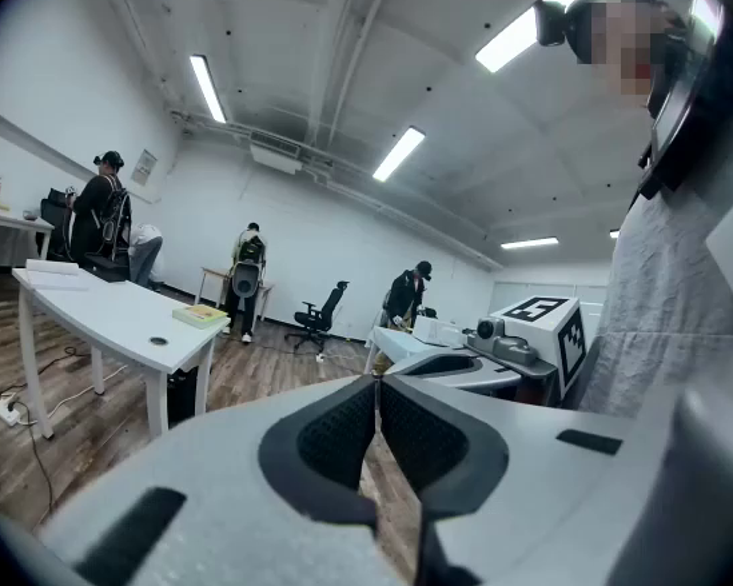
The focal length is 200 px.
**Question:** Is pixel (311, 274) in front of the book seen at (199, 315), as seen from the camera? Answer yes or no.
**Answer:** no

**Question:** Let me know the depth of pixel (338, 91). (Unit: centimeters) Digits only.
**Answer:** 190.3

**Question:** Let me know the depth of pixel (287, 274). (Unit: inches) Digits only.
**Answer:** 143.0

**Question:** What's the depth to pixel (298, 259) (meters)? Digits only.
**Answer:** 3.669

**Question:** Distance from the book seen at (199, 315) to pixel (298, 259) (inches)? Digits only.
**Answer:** 120.9

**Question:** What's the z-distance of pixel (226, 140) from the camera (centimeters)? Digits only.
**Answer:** 293.6

